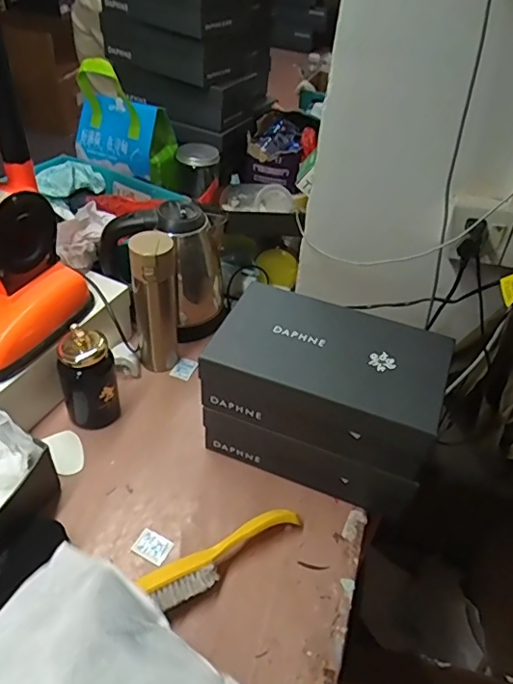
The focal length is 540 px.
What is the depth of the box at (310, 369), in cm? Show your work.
Edge pixels: (201, 353), (439, 422)
True size across the view ≈ 33.1 cm
Size in the image = √((439 - 201)² + (422 - 353)²) = 248 px
Distance = focal length · true size / size in the image = 540 · 33.1 / 248 = 72.1 cm
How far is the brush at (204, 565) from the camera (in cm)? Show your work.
Edge pixels: (150, 596), (300, 517)
True size across the view ≈ 20.7 cm
Size in the image = √((300 - 150)² + (596 - 517)²) = 170 px
Distance = focal length · true size / size in the image = 540 · 20.7 / 170 = 65.8 cm
